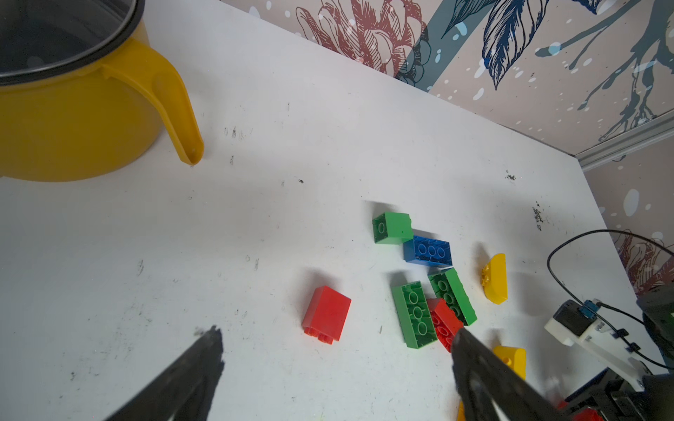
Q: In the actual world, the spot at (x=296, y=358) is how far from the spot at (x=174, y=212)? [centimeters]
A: roughly 18.1 cm
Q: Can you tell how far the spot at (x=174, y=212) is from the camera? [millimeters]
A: Approximately 235 mm.
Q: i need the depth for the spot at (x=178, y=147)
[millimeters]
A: About 198 mm.
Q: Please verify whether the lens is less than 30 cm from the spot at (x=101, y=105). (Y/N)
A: Y
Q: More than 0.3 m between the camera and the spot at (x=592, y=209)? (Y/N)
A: Y
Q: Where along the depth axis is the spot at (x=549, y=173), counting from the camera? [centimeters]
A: Approximately 57.8 cm.
